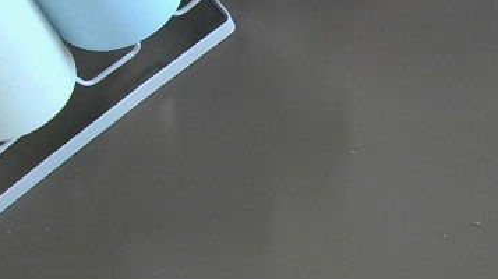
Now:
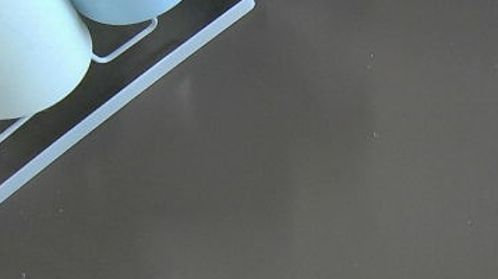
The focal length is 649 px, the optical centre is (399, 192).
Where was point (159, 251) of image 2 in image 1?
[143, 268]
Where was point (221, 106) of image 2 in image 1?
[203, 127]
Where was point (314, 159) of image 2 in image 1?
[294, 177]
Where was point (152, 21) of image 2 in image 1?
[135, 46]
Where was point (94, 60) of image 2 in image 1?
[78, 83]
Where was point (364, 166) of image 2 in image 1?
[342, 183]
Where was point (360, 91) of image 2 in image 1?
[338, 110]
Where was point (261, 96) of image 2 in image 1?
[242, 117]
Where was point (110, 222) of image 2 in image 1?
[96, 240]
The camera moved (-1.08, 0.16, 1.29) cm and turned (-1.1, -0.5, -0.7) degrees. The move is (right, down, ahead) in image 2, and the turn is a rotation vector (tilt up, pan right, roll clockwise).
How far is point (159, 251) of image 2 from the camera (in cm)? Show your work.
Same point in image 1: (143, 268)
Lens distortion: small
Corrected for the turn = (143, 268) rotated by (1.1, 0.5, 0.7) degrees = (149, 252)
Parallax in x = 149 - 159 = -10 px
Pixels from centre = 149 - 399 = -250 px
Depth = (focal length * move right - pixels from centre * move ahead) / parallax = (649 * (-1.08) - (-250) * 1.29) / (-10) = (-700.92 - (-322.5)) / (-10) = -378.42 / (-10) = 37.8 cm
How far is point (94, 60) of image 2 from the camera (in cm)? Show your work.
Same point in image 1: (78, 83)
Lens distortion: small
Corrected for the turn = (78, 83) rotated by (1.1, 0.5, 0.7) degrees = (85, 67)
Parallax in x = 85 - 94 = -9 px, too small to triangulate
Depth by eye: about 40.1 cm
